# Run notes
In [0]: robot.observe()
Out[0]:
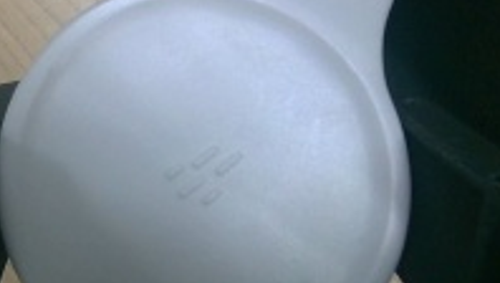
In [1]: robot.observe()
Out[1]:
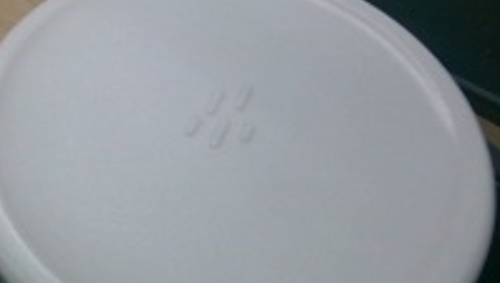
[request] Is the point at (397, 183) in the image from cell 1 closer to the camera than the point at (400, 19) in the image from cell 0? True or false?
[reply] True
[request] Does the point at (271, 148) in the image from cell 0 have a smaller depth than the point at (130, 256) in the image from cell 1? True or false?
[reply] False
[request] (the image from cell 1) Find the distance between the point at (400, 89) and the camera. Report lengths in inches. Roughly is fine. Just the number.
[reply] 3
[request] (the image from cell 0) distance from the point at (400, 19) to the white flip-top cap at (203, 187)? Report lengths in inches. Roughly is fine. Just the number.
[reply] 9
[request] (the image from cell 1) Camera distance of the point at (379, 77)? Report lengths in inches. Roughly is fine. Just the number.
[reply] 3
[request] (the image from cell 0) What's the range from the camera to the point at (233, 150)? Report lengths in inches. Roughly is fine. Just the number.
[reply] 3
